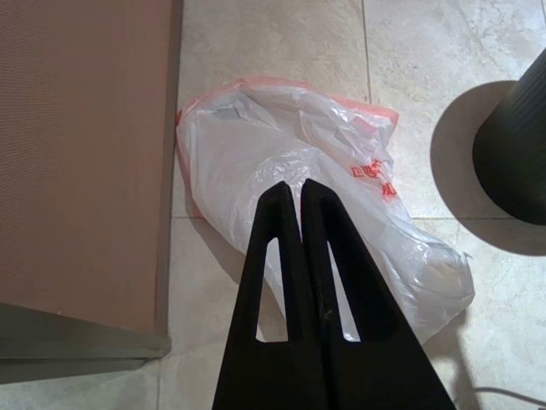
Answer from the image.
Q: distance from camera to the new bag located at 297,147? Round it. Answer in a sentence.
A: The new bag located at 297,147 sits 64 centimetres from the camera.
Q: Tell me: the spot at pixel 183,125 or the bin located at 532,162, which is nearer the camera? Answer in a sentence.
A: Between the spot at pixel 183,125 and the bin located at 532,162, the one more in the foreground is the bin located at 532,162.
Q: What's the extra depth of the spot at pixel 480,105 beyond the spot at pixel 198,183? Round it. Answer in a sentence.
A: Compared with the spot at pixel 198,183, the spot at pixel 480,105 is farther from the lens by 18 centimetres.
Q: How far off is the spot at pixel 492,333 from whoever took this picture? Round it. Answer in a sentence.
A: In this image, the depth of the spot at pixel 492,333 is roughly 66 centimetres.
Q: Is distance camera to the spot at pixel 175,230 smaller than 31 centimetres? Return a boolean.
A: False
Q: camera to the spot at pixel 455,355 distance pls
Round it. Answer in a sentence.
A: The spot at pixel 455,355 lies at roughly 65 centimetres from the camera.
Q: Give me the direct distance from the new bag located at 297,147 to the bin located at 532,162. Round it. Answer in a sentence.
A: The 3D distance between the new bag located at 297,147 and the bin located at 532,162 comes to 28 centimetres.
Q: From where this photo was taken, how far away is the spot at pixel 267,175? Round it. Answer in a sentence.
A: The spot at pixel 267,175 is at a depth of 60 centimetres.
